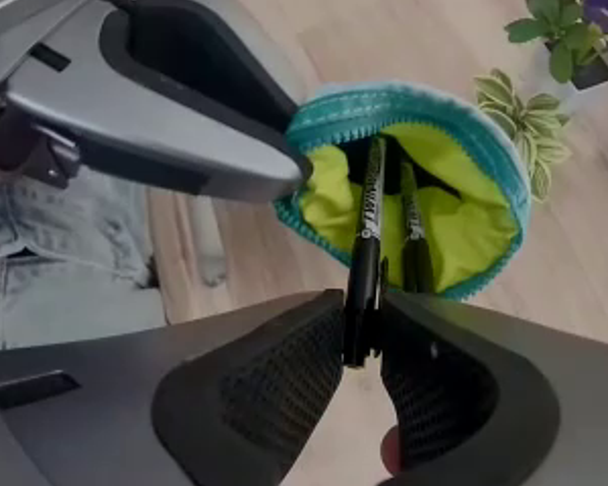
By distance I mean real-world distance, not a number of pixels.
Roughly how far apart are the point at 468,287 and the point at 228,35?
136 millimetres

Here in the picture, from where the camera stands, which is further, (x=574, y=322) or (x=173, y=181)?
(x=574, y=322)

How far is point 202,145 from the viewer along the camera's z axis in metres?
0.09

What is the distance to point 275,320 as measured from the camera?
0.10 metres

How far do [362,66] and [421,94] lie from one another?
0.23m

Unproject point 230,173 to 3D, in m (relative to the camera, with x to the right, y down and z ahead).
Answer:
(-0.023, -0.021, 0.096)

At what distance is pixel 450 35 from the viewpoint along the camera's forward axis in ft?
0.85

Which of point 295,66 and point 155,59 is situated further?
point 295,66

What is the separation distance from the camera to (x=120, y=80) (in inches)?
3.16

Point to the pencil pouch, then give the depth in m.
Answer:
(466, 220), 0.110 m

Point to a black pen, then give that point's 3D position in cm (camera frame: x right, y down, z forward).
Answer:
(369, 216), at (2.5, -1.0, 12.0)

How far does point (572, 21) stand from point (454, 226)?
0.19 metres

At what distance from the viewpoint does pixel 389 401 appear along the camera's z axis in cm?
24.9

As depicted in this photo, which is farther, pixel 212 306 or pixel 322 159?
pixel 212 306

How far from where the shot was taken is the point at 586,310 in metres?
0.21

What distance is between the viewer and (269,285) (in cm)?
28.7

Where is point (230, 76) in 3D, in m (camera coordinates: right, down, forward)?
(-0.033, -0.066, 0.114)

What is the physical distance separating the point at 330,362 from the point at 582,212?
0.27 metres

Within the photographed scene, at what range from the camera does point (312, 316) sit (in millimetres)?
101
